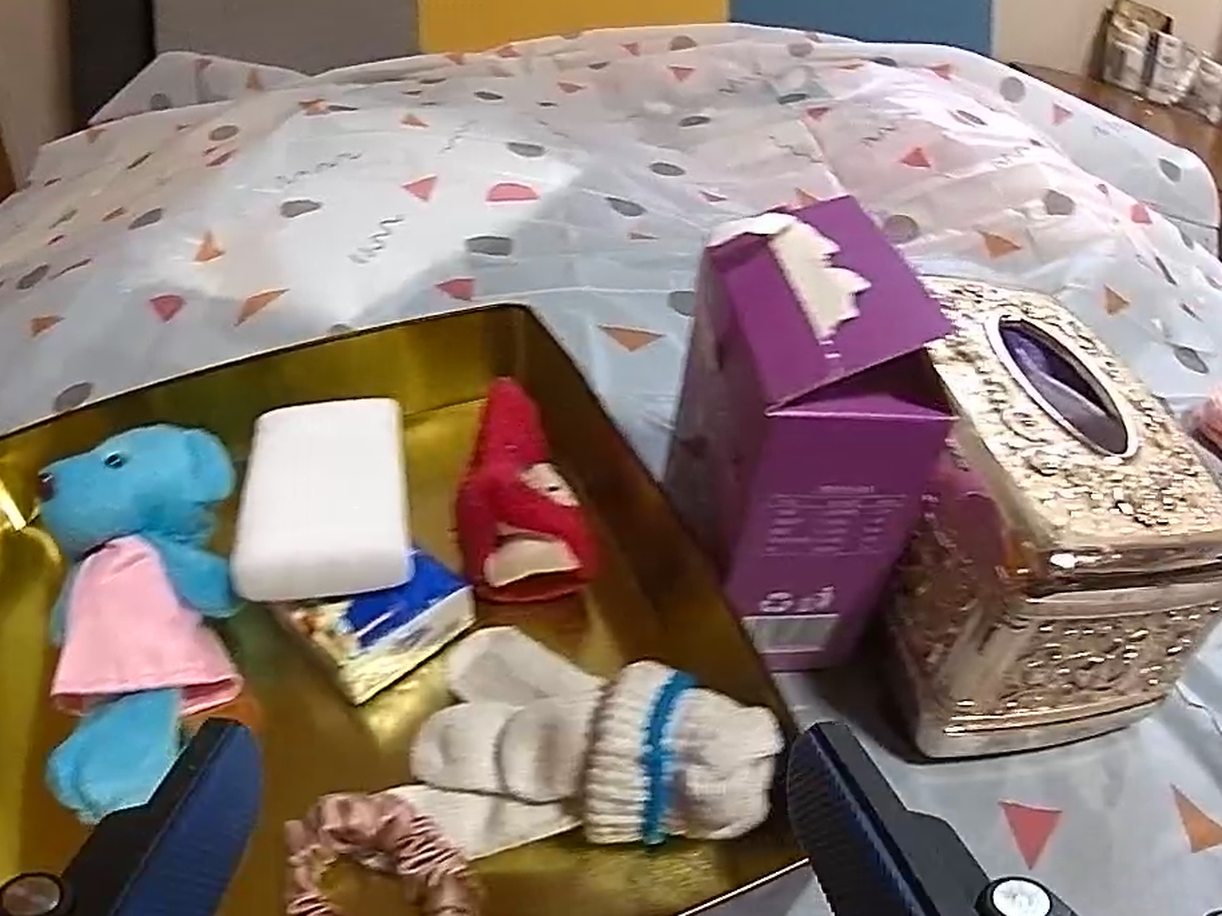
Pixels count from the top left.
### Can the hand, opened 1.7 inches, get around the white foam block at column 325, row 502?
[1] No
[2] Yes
1

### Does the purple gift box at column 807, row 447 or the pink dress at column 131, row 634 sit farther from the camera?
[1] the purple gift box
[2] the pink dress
2

